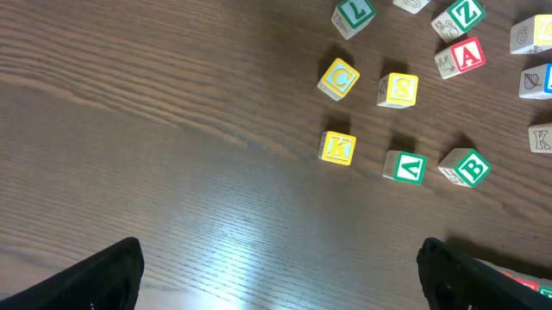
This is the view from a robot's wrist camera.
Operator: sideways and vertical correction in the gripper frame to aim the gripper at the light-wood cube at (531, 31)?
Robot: 25.9 cm to the right; 6.1 cm up
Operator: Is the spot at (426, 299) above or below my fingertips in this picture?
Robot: Below
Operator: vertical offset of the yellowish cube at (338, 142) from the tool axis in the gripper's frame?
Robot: 4.1 cm down
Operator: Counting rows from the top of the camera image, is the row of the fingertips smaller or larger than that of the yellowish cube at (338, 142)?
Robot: Larger
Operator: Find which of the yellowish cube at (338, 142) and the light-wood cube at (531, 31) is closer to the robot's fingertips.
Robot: The yellowish cube
